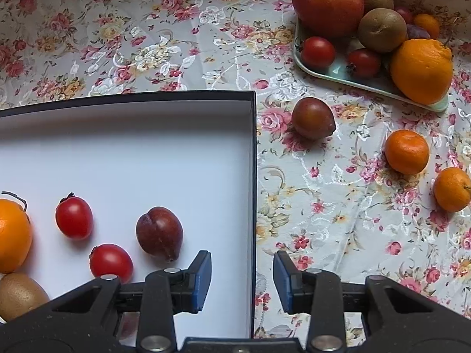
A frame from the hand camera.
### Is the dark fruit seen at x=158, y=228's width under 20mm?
No

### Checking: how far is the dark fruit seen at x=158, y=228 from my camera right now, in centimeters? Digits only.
20.0

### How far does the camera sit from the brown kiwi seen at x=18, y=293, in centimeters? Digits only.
17.6

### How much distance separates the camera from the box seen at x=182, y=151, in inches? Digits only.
9.5

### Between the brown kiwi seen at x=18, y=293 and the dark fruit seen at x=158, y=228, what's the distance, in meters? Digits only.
0.142

